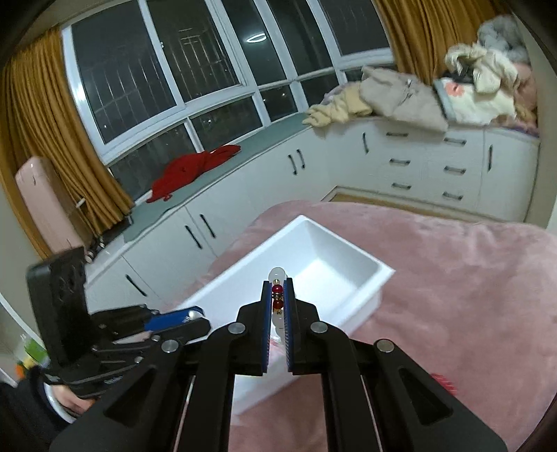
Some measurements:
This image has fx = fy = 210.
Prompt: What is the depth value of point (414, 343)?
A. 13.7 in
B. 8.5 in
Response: B

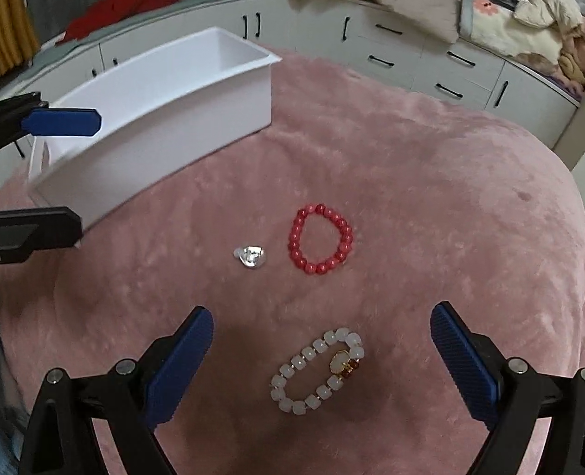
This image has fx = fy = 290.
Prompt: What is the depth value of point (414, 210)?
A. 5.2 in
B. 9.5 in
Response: B

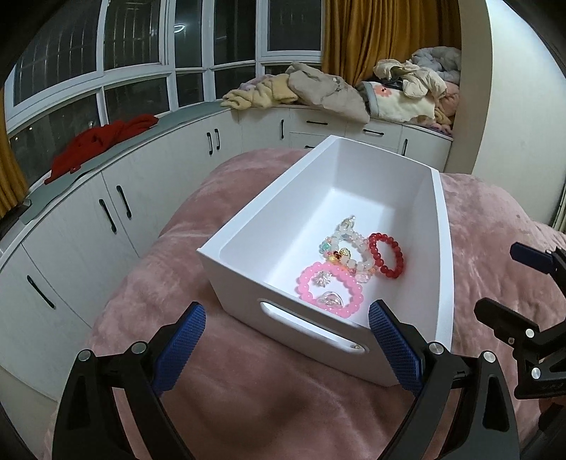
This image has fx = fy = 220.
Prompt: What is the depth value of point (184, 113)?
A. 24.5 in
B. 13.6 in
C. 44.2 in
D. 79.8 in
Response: C

